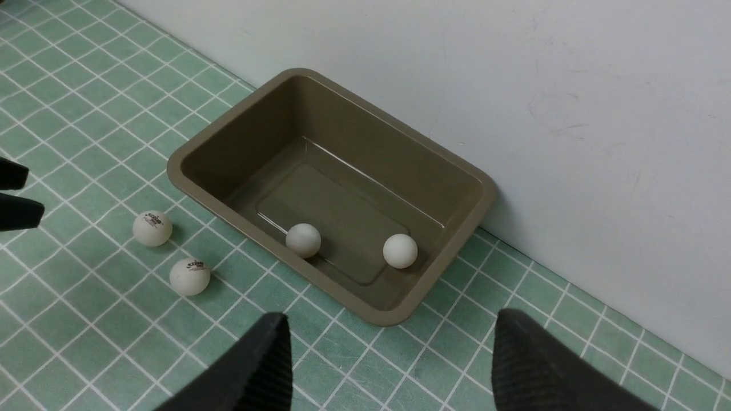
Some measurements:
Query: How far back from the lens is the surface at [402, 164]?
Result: I'd say 63.2 cm.
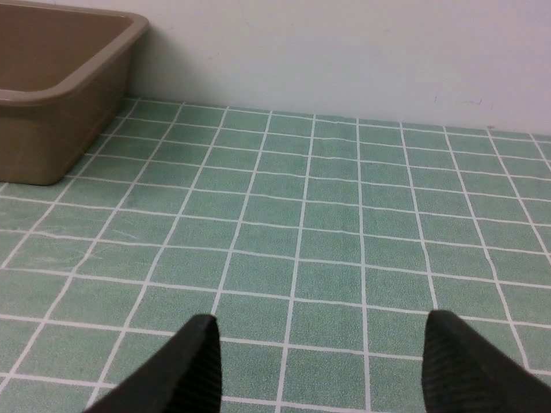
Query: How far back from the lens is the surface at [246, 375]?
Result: I'd say 29.1 cm.
